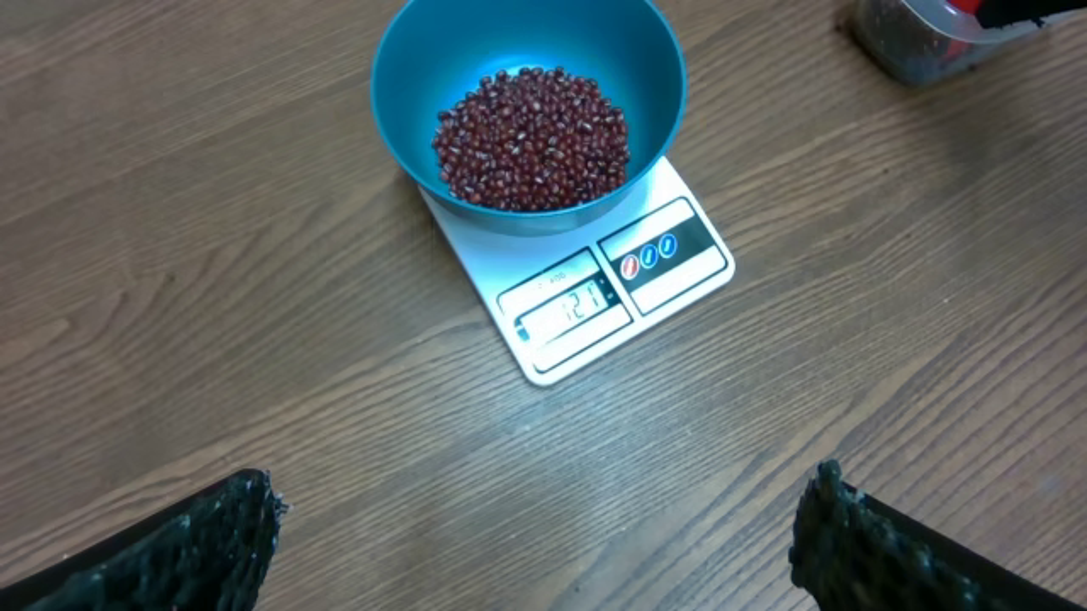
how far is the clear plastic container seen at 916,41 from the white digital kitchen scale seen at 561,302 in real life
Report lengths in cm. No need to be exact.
Approx. 30cm
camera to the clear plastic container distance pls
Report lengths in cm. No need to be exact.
Approx. 37cm
